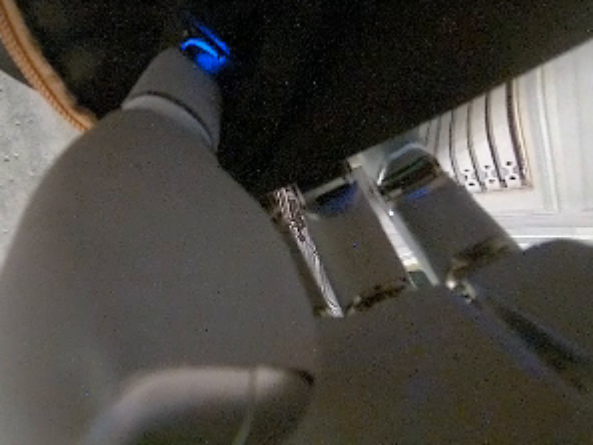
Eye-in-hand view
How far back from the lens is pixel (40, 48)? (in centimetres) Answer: Pixel (40, 48) is at a depth of 11.2 centimetres.
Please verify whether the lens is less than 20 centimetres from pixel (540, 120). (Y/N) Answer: N
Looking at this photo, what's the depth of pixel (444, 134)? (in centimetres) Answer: Pixel (444, 134) appears at a camera distance of 38.1 centimetres.
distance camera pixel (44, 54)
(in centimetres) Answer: Pixel (44, 54) is at a depth of 11.3 centimetres.
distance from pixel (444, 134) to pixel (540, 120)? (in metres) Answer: The straight-line distance between pixel (444, 134) and pixel (540, 120) is 0.062 metres.
